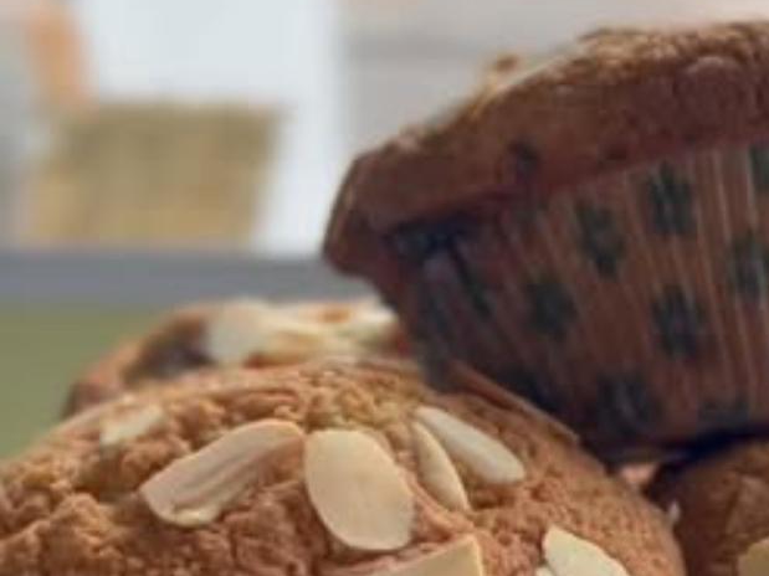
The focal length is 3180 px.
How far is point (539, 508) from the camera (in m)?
0.333
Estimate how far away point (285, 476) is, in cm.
32.2
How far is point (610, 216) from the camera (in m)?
0.353
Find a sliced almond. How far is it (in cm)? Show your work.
Location: (218, 472)
Endpoints: (152, 512), (298, 427)
Size in pixels = √((298 - 152)² + (512 - 427)²) = 169 px
Actual size ≈ 1.7 cm
Depth = focal length × actual size / size in pixels = 3180 × 1.7 / 169 = 32.0 cm
